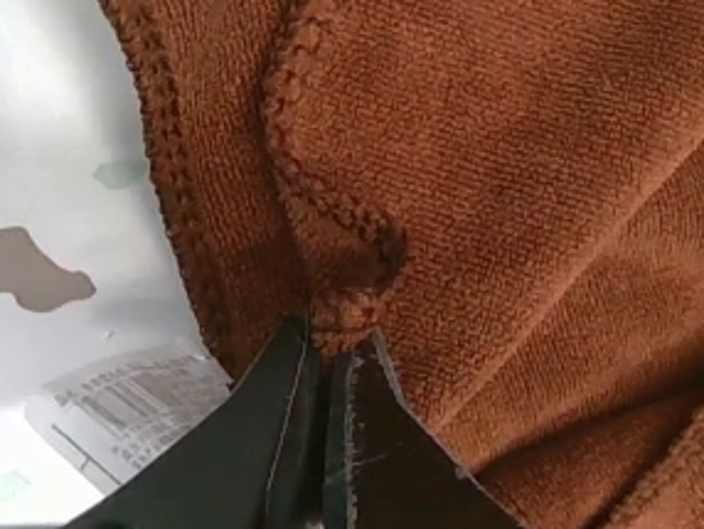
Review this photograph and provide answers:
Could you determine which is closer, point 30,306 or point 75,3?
point 75,3

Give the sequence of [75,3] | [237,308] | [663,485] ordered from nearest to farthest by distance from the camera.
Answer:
[75,3], [237,308], [663,485]

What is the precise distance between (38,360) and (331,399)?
0.072 metres

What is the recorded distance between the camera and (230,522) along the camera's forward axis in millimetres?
76

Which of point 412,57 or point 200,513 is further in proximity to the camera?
point 412,57

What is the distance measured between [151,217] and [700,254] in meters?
0.104

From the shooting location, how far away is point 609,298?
0.606 ft

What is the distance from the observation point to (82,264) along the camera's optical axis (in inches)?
6.14

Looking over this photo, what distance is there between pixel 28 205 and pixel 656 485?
5.28 inches

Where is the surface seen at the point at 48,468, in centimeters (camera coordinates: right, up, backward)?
(-5.3, -3.5, -17.3)

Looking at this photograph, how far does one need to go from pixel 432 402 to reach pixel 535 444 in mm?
49

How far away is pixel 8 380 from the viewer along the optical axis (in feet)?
0.532

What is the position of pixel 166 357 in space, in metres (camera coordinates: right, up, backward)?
(-0.032, -0.016, -0.169)

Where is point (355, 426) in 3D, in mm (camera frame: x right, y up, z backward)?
(0, -16, -100)

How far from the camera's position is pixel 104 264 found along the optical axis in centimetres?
15.7

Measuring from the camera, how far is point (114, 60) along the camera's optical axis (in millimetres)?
142

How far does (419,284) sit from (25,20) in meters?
0.071

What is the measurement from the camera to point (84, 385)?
167 millimetres

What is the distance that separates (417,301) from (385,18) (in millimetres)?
44

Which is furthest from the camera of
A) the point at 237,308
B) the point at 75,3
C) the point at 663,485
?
the point at 663,485

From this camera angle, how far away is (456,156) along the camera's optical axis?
15.2cm

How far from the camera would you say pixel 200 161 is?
0.475 ft
